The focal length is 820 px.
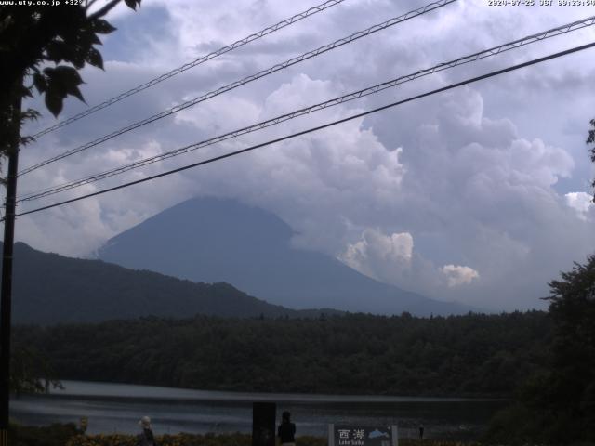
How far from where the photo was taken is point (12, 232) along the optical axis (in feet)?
65.2

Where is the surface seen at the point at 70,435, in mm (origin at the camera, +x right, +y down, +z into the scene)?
(-6427, 6007, 23203)

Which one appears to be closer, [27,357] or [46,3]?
[46,3]

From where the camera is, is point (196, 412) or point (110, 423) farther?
point (196, 412)

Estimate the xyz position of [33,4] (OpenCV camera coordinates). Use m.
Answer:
(-1.53, -1.27, 4.74)

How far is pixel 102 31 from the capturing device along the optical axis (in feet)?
16.2

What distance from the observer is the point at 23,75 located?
5188mm

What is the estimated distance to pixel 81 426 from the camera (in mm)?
25750

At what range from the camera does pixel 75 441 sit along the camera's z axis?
72.7ft

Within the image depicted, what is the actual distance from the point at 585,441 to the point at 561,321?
7.73 metres

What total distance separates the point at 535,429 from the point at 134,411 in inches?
1194

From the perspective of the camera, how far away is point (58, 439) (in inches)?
890

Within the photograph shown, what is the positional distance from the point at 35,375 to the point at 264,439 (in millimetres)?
10086

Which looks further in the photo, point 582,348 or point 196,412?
point 196,412

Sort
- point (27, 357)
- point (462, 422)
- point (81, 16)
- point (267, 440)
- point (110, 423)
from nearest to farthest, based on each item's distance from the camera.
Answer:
point (81, 16)
point (267, 440)
point (27, 357)
point (110, 423)
point (462, 422)

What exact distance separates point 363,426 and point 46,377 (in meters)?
11.8

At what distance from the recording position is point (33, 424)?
133 ft

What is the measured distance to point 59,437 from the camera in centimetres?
2272

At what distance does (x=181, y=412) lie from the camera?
5572 centimetres

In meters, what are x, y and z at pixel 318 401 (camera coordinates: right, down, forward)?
(1.82, 15.57, 71.38)

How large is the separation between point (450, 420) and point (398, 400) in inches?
1020

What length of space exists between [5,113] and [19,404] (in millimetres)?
60963

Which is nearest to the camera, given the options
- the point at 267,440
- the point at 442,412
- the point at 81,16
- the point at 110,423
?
the point at 81,16
